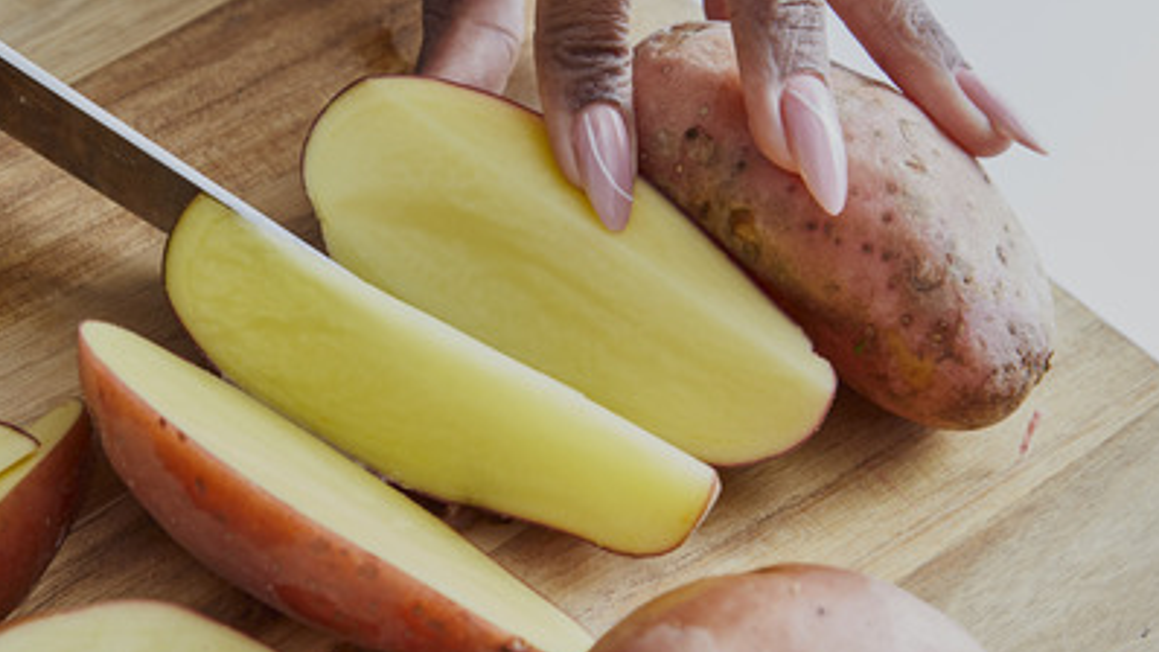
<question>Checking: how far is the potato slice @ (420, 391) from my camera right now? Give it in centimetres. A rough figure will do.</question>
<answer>about 59 cm</answer>
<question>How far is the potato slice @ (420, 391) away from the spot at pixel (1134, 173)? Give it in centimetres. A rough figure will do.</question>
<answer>about 21 cm</answer>
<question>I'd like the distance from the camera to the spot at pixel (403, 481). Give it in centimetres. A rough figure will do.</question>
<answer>about 60 cm</answer>
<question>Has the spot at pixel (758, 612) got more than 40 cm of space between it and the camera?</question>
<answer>yes</answer>
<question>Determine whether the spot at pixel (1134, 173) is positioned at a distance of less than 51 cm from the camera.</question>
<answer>no</answer>
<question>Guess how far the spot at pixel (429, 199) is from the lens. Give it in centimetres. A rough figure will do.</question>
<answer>about 62 cm</answer>
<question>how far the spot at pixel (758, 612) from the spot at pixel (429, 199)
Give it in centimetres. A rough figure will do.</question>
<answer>about 12 cm</answer>
